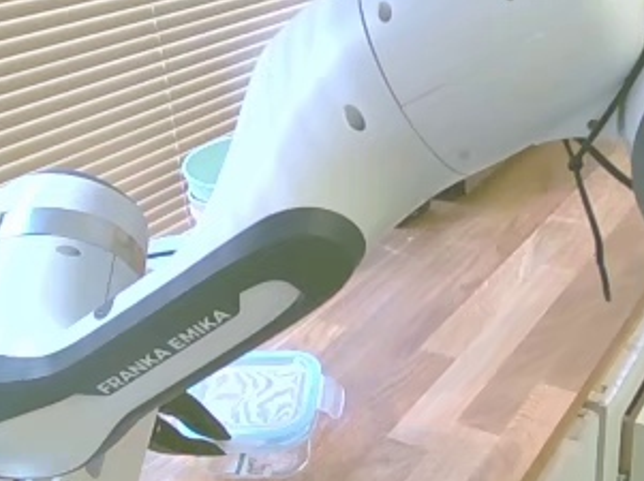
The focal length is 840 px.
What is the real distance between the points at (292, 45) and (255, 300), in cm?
11.8
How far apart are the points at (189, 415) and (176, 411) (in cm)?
1.6
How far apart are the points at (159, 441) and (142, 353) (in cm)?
29.8
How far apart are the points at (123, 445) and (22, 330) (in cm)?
22.4
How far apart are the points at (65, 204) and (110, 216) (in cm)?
2.5
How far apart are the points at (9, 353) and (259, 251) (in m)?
0.150
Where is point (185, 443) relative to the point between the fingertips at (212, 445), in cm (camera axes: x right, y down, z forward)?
-1.2, -1.2, -4.5
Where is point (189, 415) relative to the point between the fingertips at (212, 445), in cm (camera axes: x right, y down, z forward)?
-1.1, -3.4, -3.7
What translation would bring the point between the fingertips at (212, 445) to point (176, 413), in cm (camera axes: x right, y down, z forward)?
-1.8, -3.8, -5.0
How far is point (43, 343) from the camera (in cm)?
41.7
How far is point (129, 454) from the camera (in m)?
0.627
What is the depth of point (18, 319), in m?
0.431
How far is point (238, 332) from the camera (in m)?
0.402
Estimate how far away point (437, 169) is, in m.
0.386
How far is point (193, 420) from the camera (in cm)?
70.4
